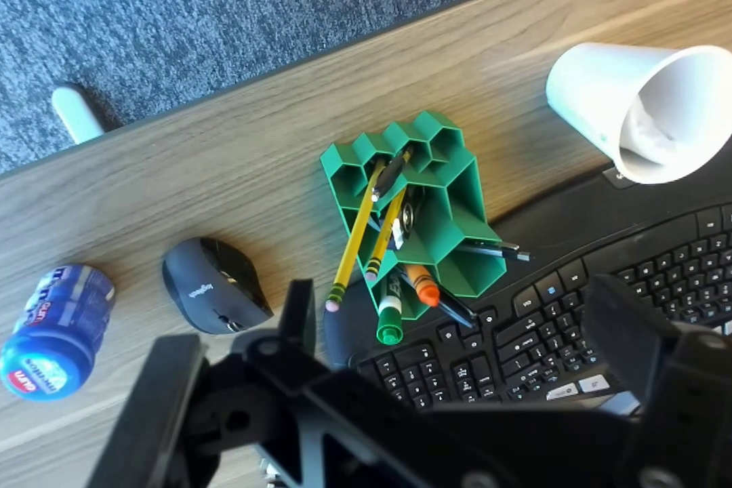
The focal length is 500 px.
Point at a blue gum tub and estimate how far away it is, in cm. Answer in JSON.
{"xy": [57, 325], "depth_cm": 33.4}
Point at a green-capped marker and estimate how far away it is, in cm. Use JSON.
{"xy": [390, 318], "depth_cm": 35.1}
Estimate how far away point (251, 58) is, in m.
1.054
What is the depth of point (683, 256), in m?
0.467
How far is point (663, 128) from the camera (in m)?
0.352
